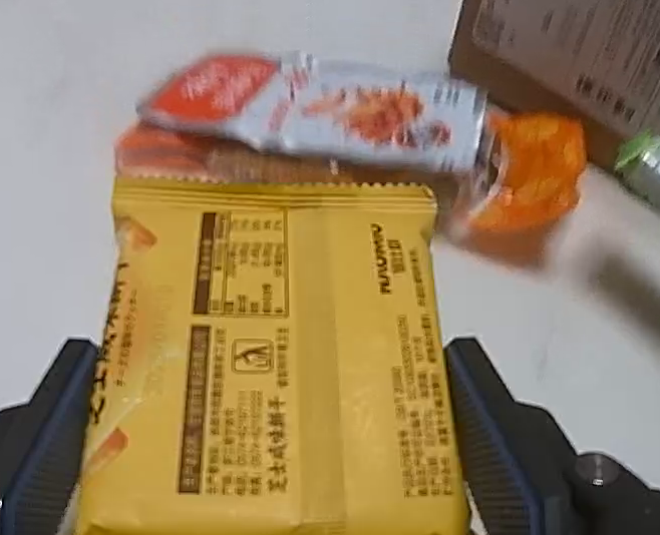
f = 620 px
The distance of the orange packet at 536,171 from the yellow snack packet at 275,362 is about 149 mm.
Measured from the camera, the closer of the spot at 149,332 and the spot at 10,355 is the spot at 149,332.
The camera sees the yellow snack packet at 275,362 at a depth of 114 mm.
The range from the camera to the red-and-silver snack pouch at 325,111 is 216 mm.
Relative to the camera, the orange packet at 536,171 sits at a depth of 221 mm.
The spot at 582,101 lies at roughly 239 mm from the camera.
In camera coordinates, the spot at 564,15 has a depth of 222 mm.
